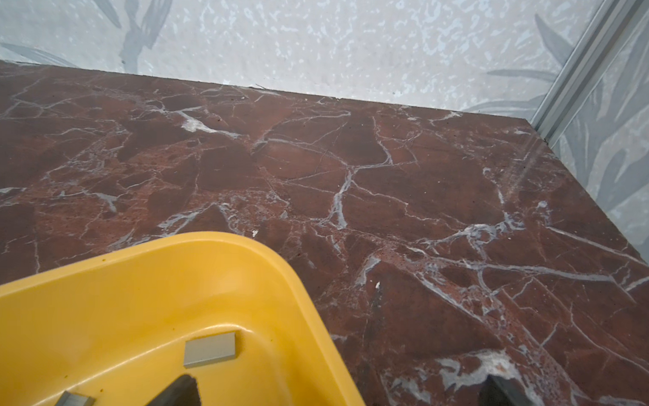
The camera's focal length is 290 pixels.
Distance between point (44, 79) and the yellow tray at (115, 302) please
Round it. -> 0.38 m
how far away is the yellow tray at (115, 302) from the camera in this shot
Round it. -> 0.14 m
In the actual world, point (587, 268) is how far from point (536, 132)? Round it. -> 0.23 m
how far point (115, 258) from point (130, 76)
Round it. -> 0.36 m
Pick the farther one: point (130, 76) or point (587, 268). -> point (130, 76)
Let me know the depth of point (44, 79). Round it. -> 0.37 m
